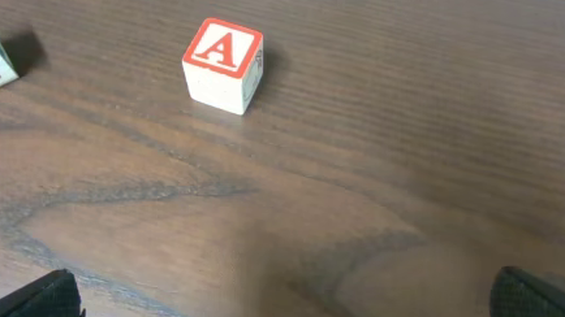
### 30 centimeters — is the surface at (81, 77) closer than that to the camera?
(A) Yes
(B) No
A

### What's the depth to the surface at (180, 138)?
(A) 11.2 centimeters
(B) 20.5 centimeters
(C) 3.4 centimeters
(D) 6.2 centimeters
B

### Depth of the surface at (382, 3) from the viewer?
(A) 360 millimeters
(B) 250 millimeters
B

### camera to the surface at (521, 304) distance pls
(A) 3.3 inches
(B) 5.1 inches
A

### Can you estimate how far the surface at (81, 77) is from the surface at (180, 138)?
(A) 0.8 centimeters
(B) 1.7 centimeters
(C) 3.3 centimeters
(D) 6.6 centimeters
D

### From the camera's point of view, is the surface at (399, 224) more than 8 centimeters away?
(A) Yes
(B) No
A

